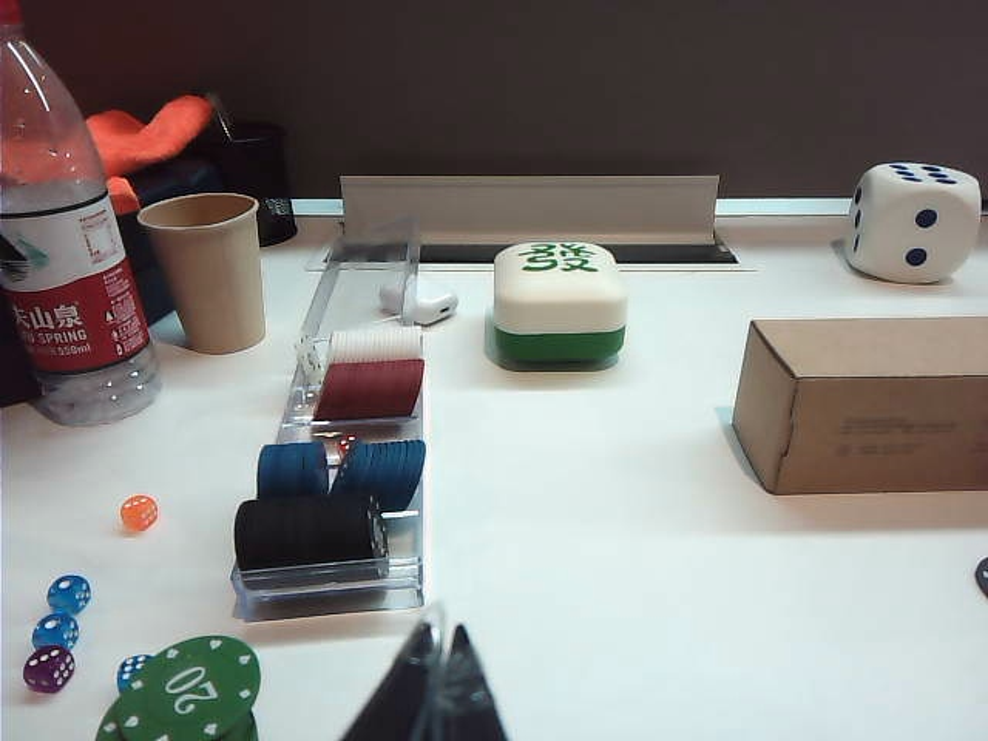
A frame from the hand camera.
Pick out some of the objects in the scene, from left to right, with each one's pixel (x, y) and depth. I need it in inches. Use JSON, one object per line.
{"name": "small blue die", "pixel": [60, 627], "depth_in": 10.6}
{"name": "plastic water bottle", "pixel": [68, 284], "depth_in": 14.5}
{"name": "small blue die", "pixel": [71, 593], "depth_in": 11.2}
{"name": "small blue die", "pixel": [128, 667], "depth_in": 10.0}
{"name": "small orange die", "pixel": [139, 511], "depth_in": 13.0}
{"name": "green poker chip", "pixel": [203, 687], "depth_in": 7.8}
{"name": "brown paper cup", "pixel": [206, 246], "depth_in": 17.3}
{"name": "clear plastic chip tray", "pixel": [345, 298], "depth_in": 21.8}
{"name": "blue poker chip", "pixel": [351, 487], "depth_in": 11.9}
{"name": "blue poker chip", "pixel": [383, 468], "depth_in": 12.2}
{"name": "blue poker chip", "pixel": [400, 494], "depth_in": 12.2}
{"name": "brown cardboard box", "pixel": [893, 403], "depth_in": 12.9}
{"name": "large white die", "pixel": [910, 221], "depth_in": 21.9}

